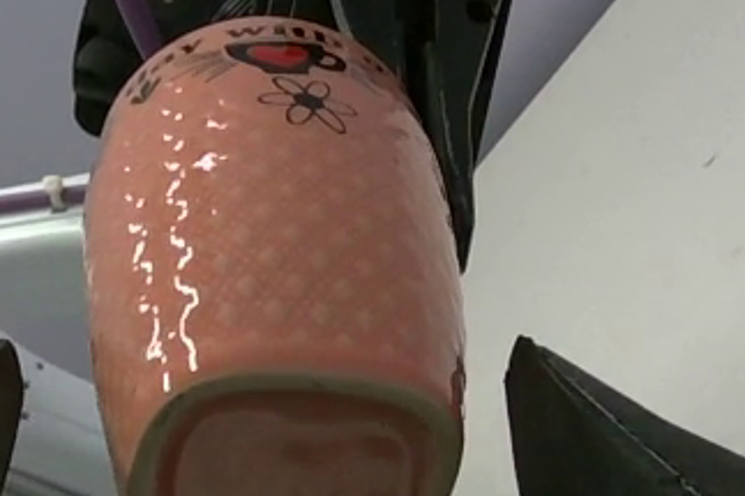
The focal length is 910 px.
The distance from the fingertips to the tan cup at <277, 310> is 0.038 meters.
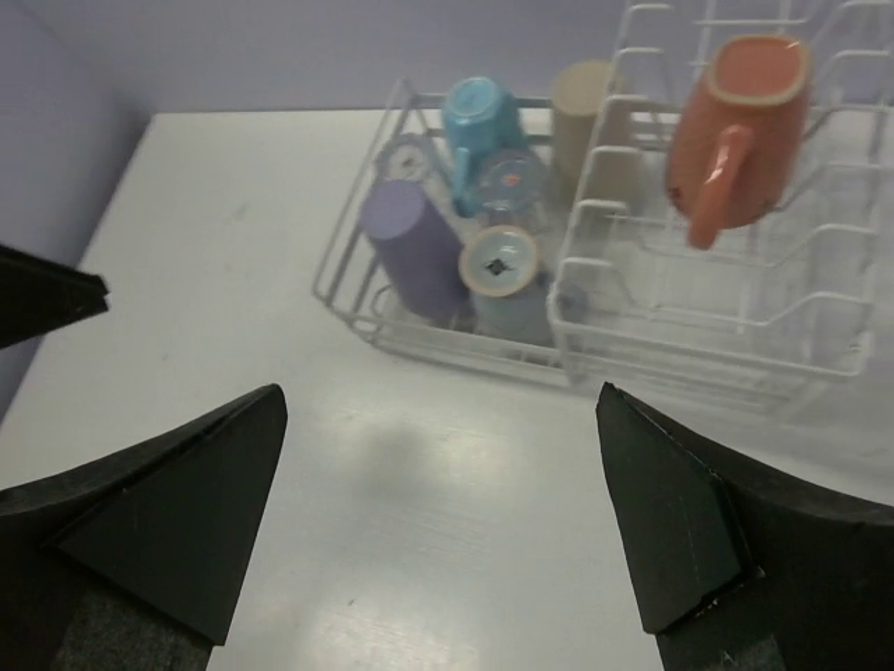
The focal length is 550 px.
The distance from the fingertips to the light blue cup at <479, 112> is 0.405 meters.
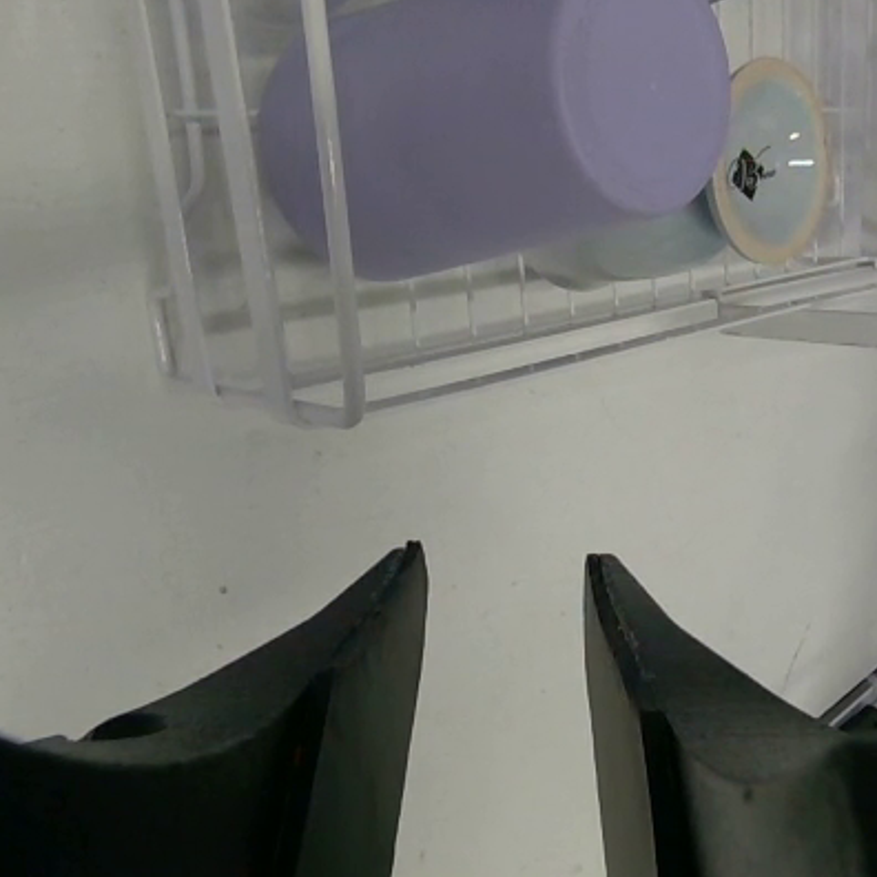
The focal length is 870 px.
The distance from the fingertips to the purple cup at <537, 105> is 0.106 meters.
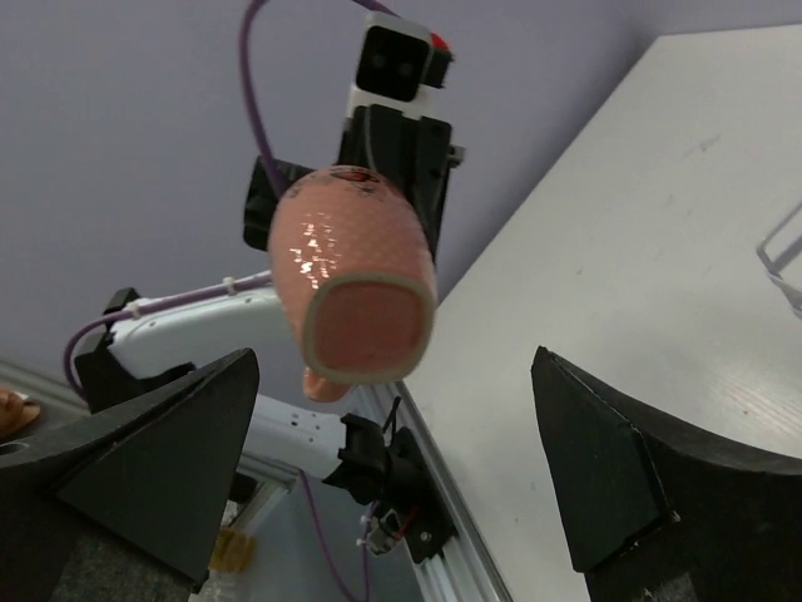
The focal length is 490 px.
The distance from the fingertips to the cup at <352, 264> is 0.032 meters.
